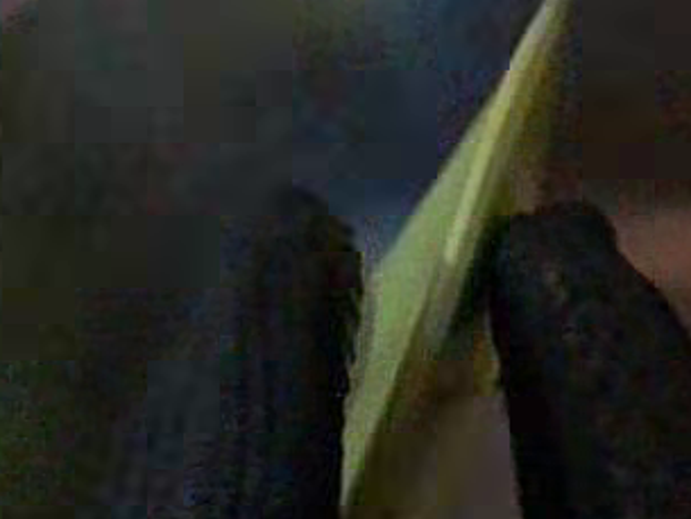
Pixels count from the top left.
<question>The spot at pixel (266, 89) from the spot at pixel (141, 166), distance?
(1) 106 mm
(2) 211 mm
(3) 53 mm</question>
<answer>3</answer>
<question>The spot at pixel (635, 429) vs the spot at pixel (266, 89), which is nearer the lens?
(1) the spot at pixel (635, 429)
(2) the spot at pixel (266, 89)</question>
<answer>1</answer>
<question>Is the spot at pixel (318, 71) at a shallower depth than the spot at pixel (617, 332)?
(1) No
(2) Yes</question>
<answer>1</answer>
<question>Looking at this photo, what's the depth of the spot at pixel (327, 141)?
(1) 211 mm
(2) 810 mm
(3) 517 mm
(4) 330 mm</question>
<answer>4</answer>
